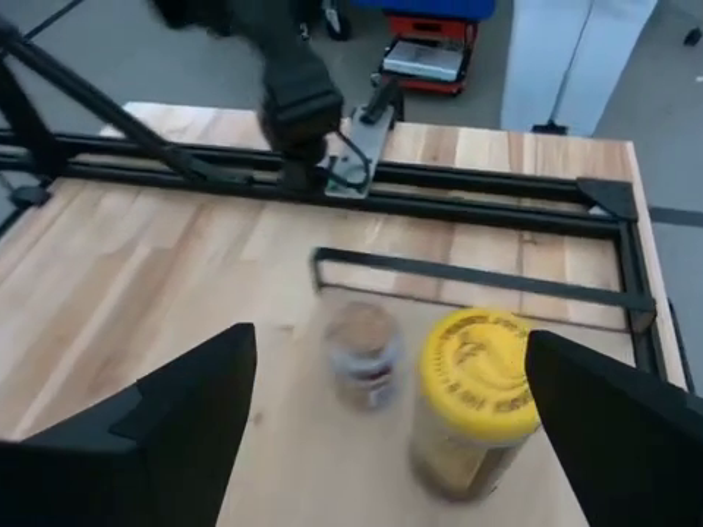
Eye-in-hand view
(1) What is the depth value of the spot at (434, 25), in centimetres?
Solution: It's about 196.0 centimetres away.
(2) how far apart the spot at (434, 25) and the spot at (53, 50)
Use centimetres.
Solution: It comes to 198.9 centimetres.
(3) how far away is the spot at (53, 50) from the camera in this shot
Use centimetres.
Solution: About 247.9 centimetres.
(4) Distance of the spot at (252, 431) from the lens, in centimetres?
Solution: 41.4 centimetres.
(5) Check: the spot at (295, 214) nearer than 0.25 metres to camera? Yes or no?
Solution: No.
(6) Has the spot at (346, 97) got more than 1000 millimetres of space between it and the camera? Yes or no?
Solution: Yes.
